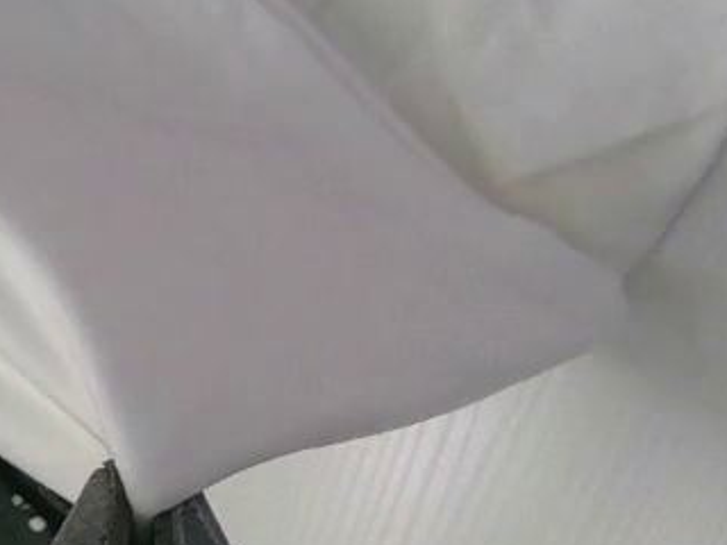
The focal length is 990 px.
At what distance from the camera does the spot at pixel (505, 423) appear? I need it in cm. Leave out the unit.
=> 28.9
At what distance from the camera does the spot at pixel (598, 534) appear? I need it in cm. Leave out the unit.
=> 27.1
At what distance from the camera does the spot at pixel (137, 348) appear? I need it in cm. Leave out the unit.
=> 14.5
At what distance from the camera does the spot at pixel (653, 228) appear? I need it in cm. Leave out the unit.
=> 27.1
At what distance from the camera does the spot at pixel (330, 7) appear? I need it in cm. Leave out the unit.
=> 31.7
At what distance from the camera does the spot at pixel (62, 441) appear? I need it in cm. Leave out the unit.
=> 14.7
